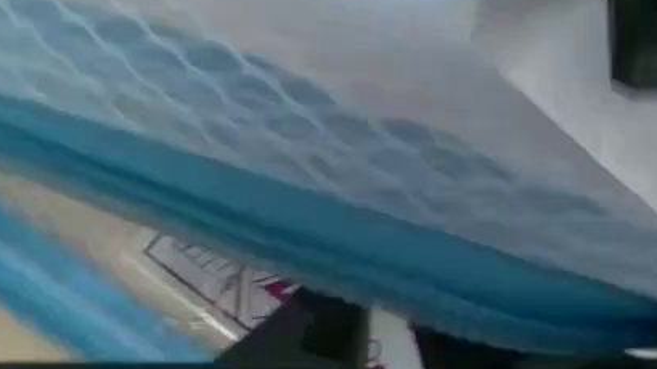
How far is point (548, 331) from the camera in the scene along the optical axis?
0.210 ft

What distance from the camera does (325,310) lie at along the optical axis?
70 mm

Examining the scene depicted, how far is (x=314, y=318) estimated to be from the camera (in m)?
0.068

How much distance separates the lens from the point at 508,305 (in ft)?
0.228

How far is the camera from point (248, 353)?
0.059m

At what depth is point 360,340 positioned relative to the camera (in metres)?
0.073

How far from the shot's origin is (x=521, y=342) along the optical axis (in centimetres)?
6.2
